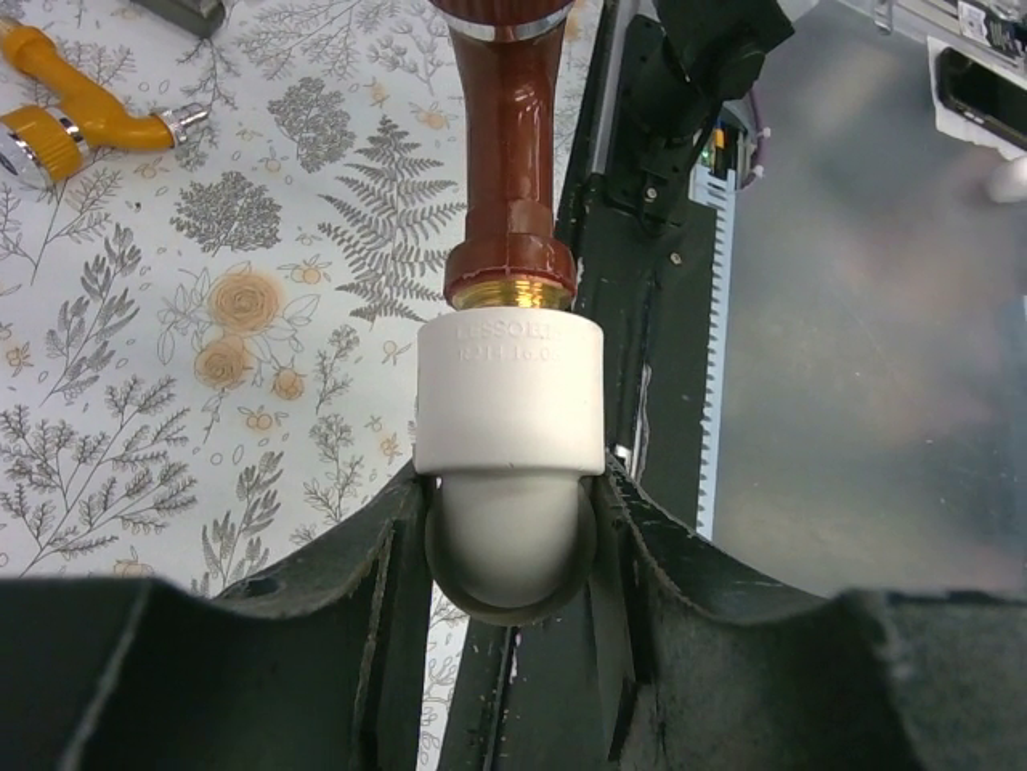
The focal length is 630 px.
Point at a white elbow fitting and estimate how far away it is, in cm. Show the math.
Location: (507, 376)
Edge pixels: (509, 307), (509, 622)
Span in pixels = 622 - 307 = 315 px
Physical span ~ 5.7 cm
Distance from the camera = focal length * physical span / span in pixels = 630 * 5.7 / 315 = 11.4 cm
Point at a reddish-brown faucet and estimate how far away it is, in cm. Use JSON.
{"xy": [507, 40], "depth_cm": 12.5}
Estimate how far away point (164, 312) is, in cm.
36.1
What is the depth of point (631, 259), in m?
0.475
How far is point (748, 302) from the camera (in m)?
0.501
